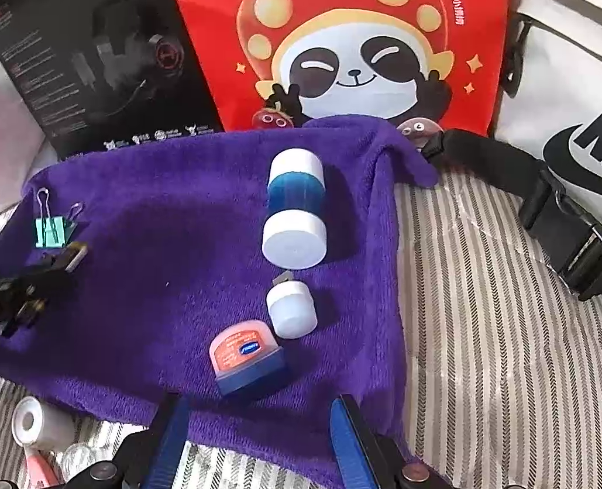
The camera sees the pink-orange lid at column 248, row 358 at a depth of 0.158 meters.
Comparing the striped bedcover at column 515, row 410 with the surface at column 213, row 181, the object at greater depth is the surface at column 213, row 181.
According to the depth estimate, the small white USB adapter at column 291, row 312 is 0.172 meters from the camera.
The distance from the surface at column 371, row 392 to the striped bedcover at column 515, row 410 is 0.089 meters.
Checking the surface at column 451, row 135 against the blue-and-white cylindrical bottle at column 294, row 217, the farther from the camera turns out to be the surface at column 451, row 135.
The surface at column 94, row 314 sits 0.213 meters from the camera.
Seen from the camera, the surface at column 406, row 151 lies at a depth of 0.226 meters.
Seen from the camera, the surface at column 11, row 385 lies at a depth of 0.188 meters.
